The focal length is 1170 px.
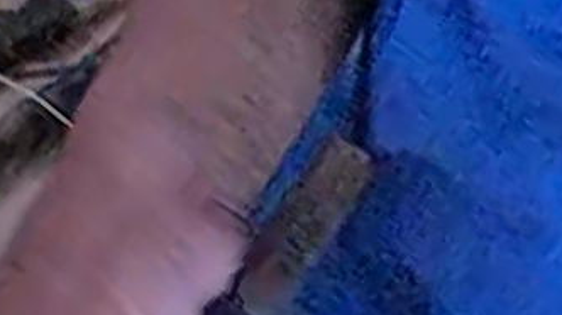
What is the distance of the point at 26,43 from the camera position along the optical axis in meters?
0.679

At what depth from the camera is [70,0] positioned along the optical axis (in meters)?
0.699

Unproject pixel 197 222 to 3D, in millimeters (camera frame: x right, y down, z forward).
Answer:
(-20, 16, 282)

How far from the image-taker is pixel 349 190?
33.0cm

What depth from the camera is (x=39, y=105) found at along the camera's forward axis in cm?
58.6

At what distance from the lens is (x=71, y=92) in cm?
60.2

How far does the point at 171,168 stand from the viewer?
28.3cm

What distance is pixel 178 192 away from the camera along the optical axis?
0.925 ft

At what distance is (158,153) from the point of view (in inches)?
11.11

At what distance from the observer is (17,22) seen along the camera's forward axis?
683 mm
